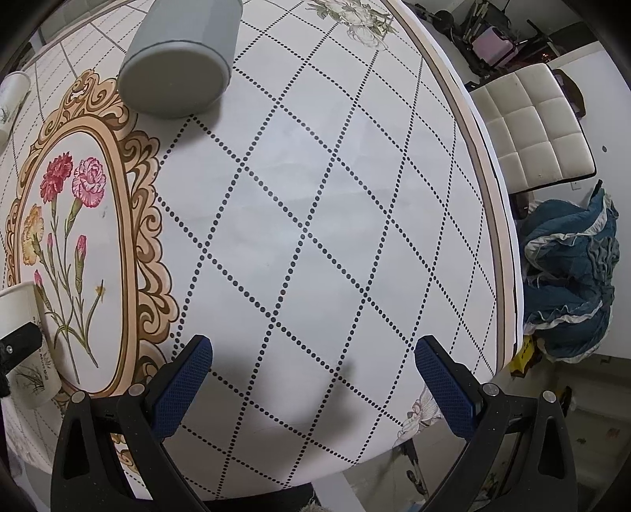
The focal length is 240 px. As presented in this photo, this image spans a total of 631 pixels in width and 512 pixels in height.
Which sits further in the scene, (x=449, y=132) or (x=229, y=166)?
(x=449, y=132)

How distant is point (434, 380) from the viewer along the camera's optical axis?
89mm

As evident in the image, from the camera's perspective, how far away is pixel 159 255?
0.446 ft

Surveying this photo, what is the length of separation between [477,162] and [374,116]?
0.142m

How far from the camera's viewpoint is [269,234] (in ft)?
0.509

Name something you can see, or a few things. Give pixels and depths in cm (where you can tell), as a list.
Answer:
- checked tablecloth (316, 221): 16.3 cm
- white chair (532, 126)

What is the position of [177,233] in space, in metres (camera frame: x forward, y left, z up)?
(0.139, 0.088, 0.022)

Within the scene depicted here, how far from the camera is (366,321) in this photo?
173 millimetres

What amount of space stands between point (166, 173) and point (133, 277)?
74mm

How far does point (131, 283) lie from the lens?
0.425ft

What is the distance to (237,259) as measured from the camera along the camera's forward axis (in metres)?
0.150

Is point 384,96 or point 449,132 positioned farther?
point 449,132

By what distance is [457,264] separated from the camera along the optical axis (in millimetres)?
199

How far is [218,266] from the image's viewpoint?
0.146m

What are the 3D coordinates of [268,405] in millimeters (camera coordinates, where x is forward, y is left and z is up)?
(153, 33, -100)

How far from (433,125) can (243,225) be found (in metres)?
0.211

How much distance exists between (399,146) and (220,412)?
0.258 metres
